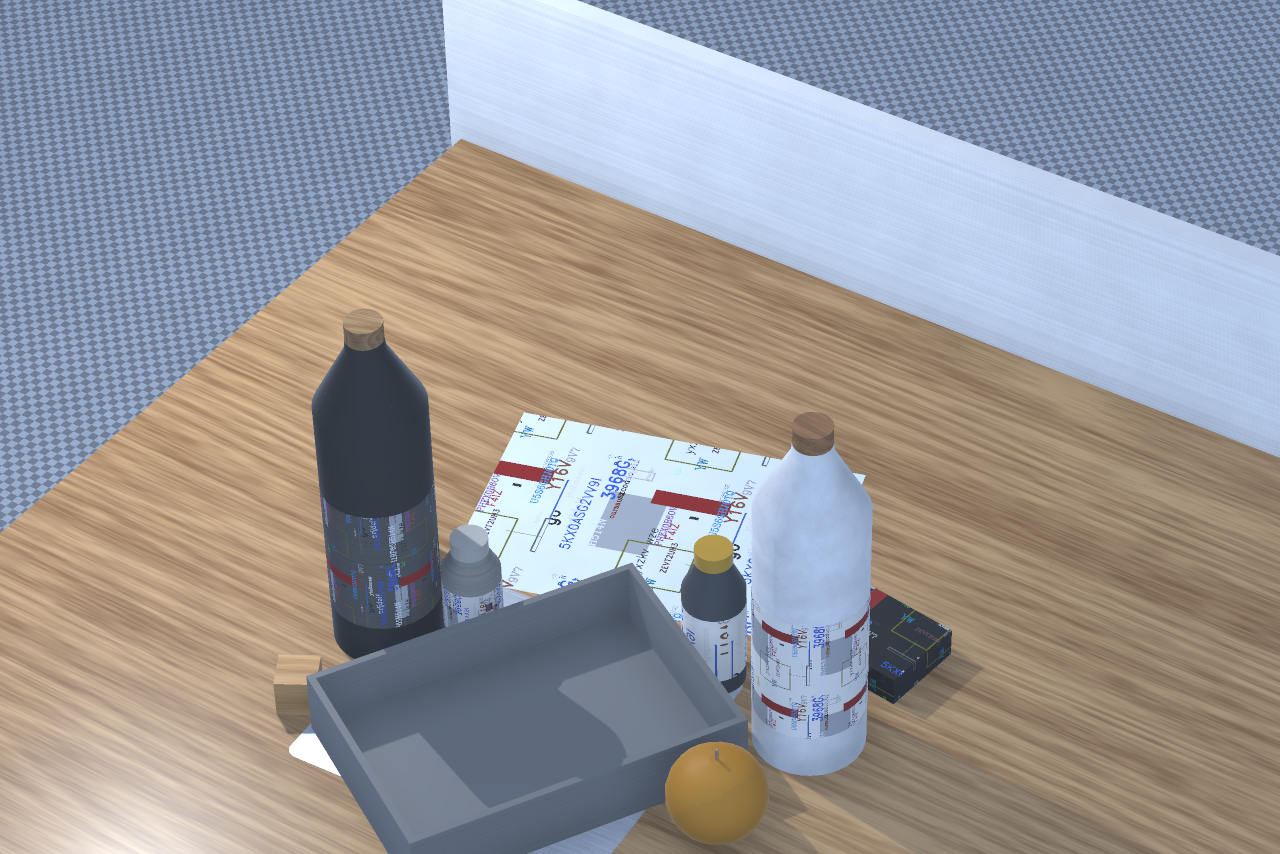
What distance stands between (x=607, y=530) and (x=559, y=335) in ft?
0.841

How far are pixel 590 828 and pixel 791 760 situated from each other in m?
0.162

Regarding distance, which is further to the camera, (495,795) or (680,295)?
(680,295)

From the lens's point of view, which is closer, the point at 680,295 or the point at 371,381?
the point at 371,381

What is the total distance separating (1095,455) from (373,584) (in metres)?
0.634

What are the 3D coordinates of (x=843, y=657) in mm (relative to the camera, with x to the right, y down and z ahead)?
(150, 170, 2790)

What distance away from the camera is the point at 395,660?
2.901m

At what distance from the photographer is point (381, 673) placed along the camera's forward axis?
290.2cm

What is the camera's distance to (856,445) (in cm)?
315.1

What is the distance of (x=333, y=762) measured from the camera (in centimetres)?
288.0

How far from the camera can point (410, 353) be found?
10.678ft

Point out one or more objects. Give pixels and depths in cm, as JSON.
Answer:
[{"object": "bottle", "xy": [470, 576], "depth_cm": 292.2}, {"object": "bin", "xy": [522, 720], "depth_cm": 290.8}]

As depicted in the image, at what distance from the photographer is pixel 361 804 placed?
2.839 metres

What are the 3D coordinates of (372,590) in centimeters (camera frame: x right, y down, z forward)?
(-20.6, 12.6, 290.9)

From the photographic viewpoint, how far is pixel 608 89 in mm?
3341

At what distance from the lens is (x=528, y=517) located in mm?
3091

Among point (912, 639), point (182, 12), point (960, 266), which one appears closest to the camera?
point (912, 639)

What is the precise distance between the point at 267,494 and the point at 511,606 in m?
0.293
